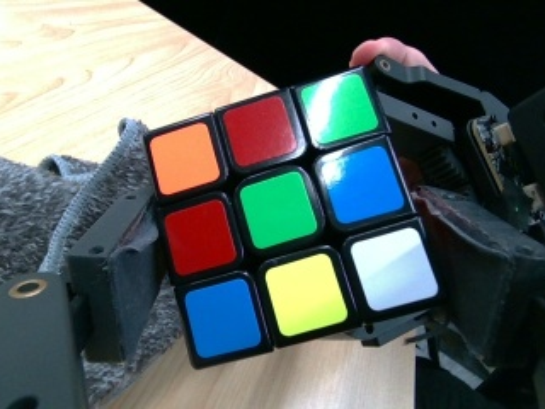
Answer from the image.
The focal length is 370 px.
the depth at the cube at [290, 230], in millimeters? 98 mm
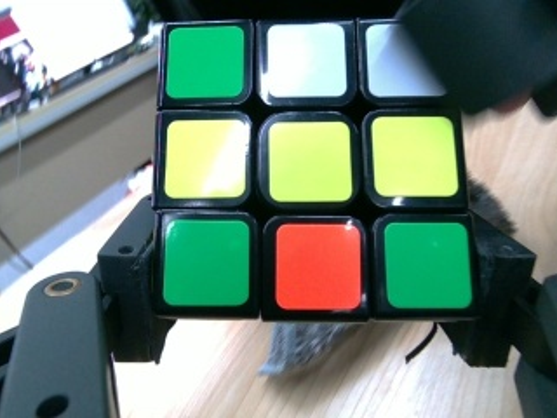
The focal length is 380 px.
the depth at the puzzle cube at [310, 164], in millimeters? 76 mm
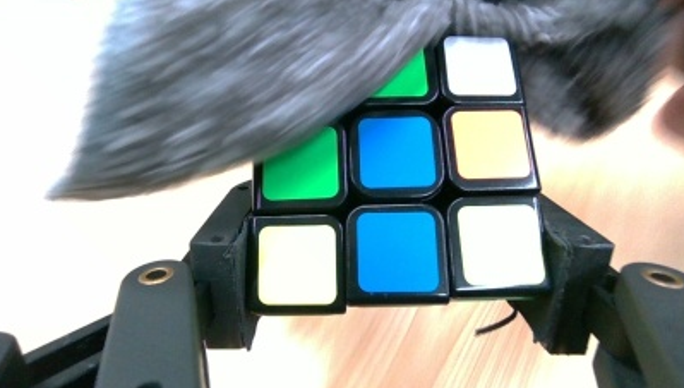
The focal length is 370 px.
the depth at the cube at [396, 200], in millimeters? 79 mm
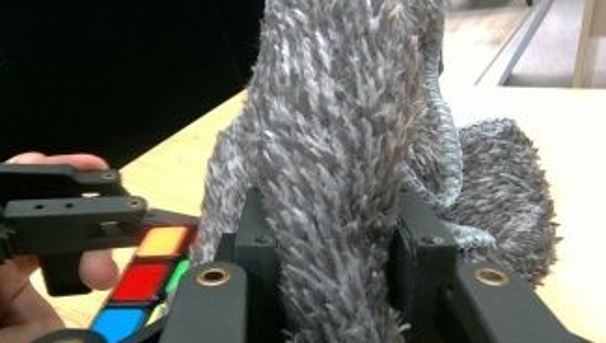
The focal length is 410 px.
the depth at the grey fluffy cloth at [340, 151], in millimeters? 74 mm
